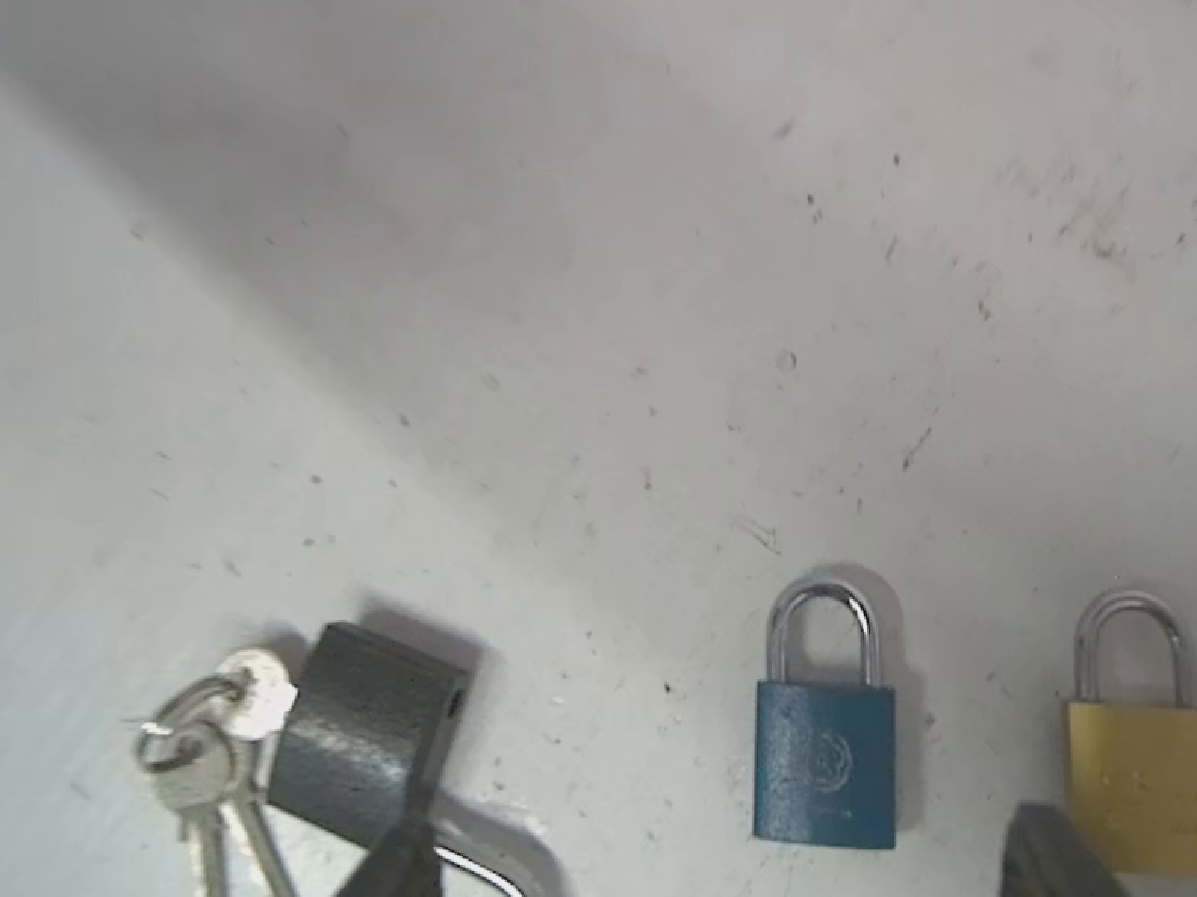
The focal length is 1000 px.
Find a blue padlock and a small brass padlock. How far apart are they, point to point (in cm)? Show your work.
Blue padlock: pixel (827, 757), depth ~ 17.1 cm
Small brass padlock: pixel (1147, 791), depth ~ 16.1 cm
Offset in the image plane ~ 5.0 cm
Depth offset = 17.1 - 16.1 = 1.0 cm
Total distance = sqrt(offset in the image plane**2 + depth offset**2) = sqrt(5.0**2 + 1.0**2) = 5.1 cm
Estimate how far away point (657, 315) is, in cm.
20.5
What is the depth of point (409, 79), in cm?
22.8
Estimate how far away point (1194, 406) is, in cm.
18.5
